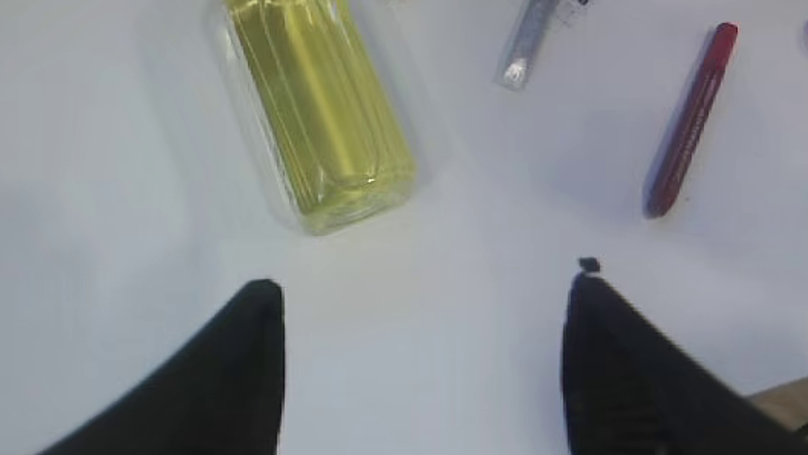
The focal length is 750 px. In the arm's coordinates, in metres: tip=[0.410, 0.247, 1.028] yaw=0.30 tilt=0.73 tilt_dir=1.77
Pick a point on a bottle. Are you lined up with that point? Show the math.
Bottle: pixel (340, 147)
Where the gripper would land if it went straight down: (368, 387)
Offset right in the image ≈ -0.018 m
Offset up in the image ≈ 0.104 m
Image right, in the arm's axes = (cos(yaw), sin(yaw)) = (cos(0.30), sin(0.30)) = (0.955, 0.296)
Image up, in the arm's axes = (-sin(yaw), cos(yaw)) = (-0.296, 0.955)
Move = offset right × image right + offset up × image up = -0.018 × (0.955, 0.296) + 0.104 × (-0.296, 0.955) = (-0.048, 0.094) m
New position = tip + move = (0.410, 0.247) + (-0.048, 0.094) = (0.362, 0.341) m
Length of the move = √((-0.048)² + 0.094²) = 0.106 m
Lined up (within 0.02 m)? 0.106 ≥ 0.02, so no
